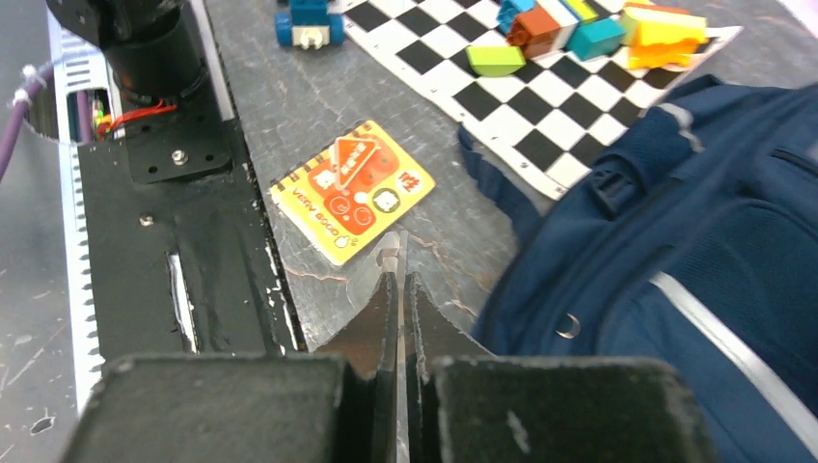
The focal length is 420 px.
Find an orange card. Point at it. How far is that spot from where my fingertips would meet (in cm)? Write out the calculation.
Where the fingertips would meet: pixel (402, 280), depth ≈ 15.0 cm
Orange card: pixel (353, 158), depth ≈ 32.0 cm
Forward = object depth - fingertip depth = 32.0 - 15.0 = 17.0 cm
Right of the fingertips ≈ -3.9 cm
Down from the fingertips ≈ -7.4 cm
Distance = sqrt(forward^2 + right^2 + down^2) = sqrt(17.0^2 + (-3.9)^2 + (-7.4)^2) = 18.9 cm
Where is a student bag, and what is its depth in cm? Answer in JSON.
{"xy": [695, 241], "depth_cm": 21.1}
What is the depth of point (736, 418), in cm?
16.7
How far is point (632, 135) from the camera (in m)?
0.318
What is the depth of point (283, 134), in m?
0.347
